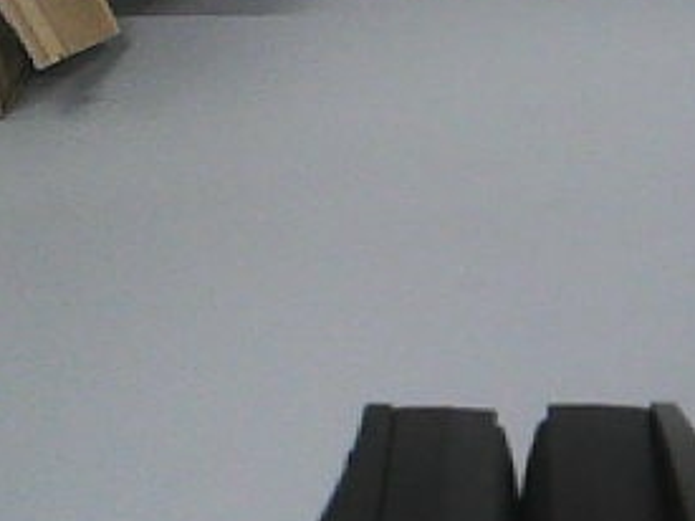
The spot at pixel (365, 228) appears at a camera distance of 167 cm.
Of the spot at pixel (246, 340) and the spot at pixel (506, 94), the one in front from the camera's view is the spot at pixel (246, 340).
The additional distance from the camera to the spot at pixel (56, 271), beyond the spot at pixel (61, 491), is 29 cm.
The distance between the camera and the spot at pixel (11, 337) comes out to 155 cm.
